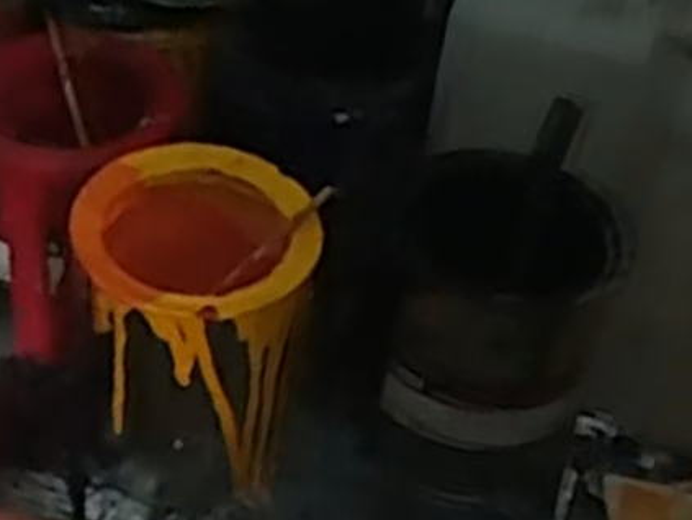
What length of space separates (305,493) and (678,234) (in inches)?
8.49

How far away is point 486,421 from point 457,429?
0.015 meters

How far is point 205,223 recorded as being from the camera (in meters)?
0.639

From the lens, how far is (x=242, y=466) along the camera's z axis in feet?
2.031

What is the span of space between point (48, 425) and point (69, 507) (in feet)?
0.162

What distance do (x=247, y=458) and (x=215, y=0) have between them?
0.234 metres

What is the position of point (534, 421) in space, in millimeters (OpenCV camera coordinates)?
(87, 75, 606)

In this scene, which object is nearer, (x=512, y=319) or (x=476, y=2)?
(x=512, y=319)

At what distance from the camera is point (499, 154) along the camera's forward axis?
0.626m

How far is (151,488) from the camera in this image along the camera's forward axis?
2.055 feet

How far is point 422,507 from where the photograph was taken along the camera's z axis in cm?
64.2

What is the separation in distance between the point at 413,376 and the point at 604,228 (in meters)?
0.112

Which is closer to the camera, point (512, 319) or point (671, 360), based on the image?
point (512, 319)

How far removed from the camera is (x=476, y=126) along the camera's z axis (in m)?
0.638

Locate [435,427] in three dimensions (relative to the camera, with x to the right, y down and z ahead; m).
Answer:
(0.042, 0.080, 0.614)

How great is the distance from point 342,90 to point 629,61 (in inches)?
5.38

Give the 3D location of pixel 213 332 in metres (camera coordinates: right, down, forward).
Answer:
(-0.056, 0.031, 0.540)

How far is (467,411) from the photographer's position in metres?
0.604

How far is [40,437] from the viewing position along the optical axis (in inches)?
25.44

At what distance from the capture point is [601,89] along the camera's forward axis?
2.064 feet

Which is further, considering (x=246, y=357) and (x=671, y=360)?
(x=671, y=360)
